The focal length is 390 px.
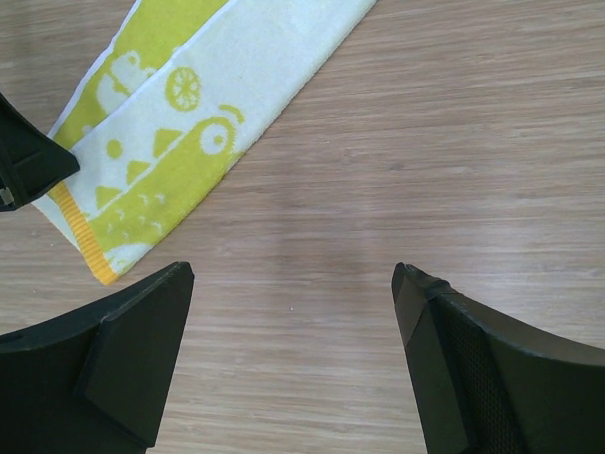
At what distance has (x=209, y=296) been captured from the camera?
0.955 feet

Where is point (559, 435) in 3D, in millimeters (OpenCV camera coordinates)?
(40, 33, 61)

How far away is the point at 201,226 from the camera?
0.293 metres

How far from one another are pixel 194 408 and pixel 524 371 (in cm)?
27.9

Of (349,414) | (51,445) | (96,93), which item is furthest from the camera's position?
(96,93)

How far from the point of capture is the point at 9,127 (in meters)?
0.243

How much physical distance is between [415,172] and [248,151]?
0.392ft

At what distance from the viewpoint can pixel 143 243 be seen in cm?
29.9

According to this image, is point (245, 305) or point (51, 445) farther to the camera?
point (245, 305)

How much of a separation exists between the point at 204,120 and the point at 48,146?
0.111 metres

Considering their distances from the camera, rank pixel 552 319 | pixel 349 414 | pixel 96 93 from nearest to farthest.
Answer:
pixel 552 319 < pixel 349 414 < pixel 96 93

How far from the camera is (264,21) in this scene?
0.281 m

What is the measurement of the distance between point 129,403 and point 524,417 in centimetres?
8.8

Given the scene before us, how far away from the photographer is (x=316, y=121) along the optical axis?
0.278 metres

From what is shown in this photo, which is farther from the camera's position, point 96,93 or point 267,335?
point 96,93

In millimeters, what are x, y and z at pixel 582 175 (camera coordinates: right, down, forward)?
(175, -32, 244)

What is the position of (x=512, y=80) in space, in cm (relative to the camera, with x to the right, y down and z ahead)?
(13.6, -9.5, 25.3)

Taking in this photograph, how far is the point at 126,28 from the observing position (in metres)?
0.305

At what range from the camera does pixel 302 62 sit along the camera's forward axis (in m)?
0.277

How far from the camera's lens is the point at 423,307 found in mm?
119

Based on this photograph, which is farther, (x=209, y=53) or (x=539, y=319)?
(x=209, y=53)

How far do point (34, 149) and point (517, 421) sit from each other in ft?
1.001

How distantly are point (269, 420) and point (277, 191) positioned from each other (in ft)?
0.543
